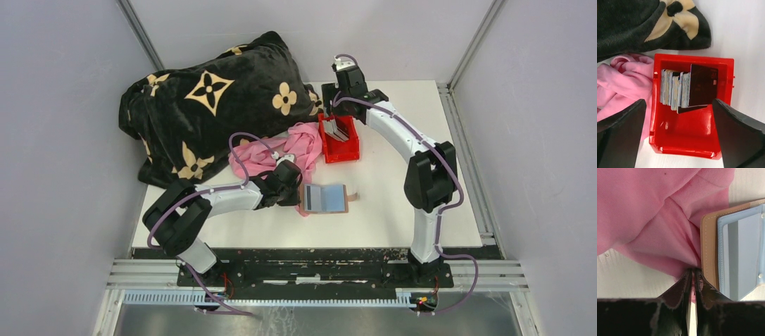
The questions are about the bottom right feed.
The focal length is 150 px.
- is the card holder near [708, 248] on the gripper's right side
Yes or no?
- Yes
